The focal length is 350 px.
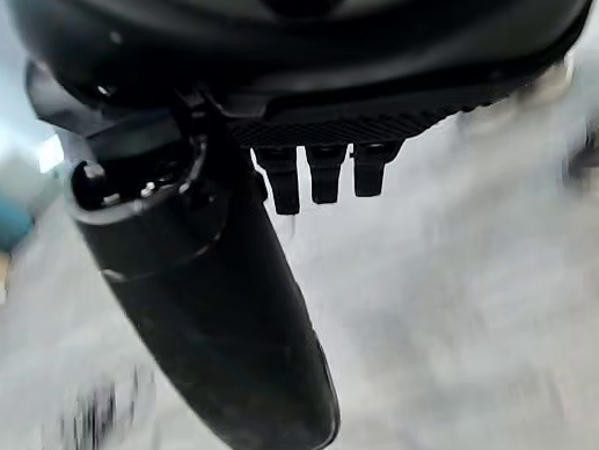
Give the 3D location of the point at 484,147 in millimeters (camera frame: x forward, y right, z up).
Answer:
(786, 401, 168)

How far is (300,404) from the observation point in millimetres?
89

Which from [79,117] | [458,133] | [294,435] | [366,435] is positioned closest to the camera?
[79,117]

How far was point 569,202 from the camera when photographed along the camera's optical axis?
633mm

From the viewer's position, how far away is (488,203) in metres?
0.713

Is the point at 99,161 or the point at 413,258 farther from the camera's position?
the point at 413,258

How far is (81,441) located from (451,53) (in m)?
1.302

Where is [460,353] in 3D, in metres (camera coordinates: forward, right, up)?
(0.604, 0.269, -0.215)

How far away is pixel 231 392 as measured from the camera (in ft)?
0.245

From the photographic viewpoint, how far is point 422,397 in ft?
1.971

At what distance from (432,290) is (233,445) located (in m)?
0.655

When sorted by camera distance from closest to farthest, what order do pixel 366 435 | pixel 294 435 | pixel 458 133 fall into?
pixel 294 435
pixel 366 435
pixel 458 133

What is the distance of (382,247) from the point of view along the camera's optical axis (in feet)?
2.593

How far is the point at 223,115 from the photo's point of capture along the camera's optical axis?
0.058m

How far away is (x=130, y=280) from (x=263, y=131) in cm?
3.5

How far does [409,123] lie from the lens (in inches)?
2.74

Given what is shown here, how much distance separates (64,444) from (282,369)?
1.311 m

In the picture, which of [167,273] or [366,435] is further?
[366,435]

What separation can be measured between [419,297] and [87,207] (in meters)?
0.697

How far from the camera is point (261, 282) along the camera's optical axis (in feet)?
0.243

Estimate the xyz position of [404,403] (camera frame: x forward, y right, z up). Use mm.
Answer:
(609, 179, -304)

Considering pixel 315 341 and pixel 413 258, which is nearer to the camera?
pixel 315 341

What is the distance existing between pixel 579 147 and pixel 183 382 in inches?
32.46
